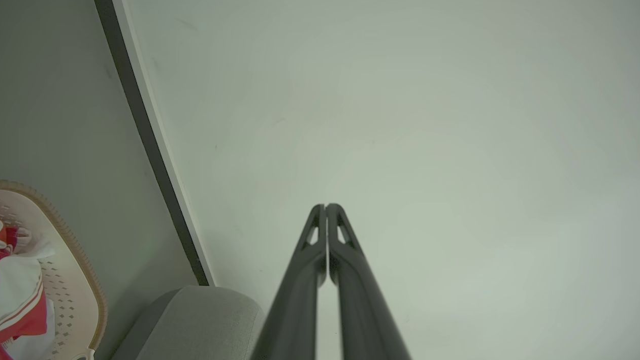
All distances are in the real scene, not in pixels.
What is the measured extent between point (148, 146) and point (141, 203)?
15.8cm

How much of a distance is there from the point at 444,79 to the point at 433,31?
0.104 meters

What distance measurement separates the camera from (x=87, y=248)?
50.4 cm

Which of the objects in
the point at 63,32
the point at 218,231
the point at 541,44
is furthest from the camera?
the point at 218,231

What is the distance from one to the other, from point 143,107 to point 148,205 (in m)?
0.268

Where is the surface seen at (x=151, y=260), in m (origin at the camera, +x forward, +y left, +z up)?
(0.703, 0.493, -0.235)

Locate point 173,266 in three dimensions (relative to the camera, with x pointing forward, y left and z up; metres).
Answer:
(0.805, 0.487, -0.288)

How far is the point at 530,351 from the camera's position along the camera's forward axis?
3.722 feet

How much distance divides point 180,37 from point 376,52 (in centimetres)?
43.6

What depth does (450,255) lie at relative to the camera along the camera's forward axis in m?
0.837

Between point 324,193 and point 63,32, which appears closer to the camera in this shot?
point 63,32

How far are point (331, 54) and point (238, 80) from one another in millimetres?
225

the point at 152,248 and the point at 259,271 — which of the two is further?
the point at 259,271

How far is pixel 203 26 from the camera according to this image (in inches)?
21.25

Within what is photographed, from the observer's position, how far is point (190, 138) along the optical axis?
0.667 m

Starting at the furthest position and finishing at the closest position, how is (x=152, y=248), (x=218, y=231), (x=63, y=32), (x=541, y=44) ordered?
1. (x=218, y=231)
2. (x=152, y=248)
3. (x=541, y=44)
4. (x=63, y=32)

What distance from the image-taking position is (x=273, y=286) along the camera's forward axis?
953mm

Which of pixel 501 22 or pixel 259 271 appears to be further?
pixel 259 271

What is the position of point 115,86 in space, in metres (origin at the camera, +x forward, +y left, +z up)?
(0.581, 0.486, 0.224)

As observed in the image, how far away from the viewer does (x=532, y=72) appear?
1.820 feet

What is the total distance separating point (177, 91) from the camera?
60.8 centimetres

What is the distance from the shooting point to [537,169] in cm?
66.9

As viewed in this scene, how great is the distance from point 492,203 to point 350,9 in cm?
65.6
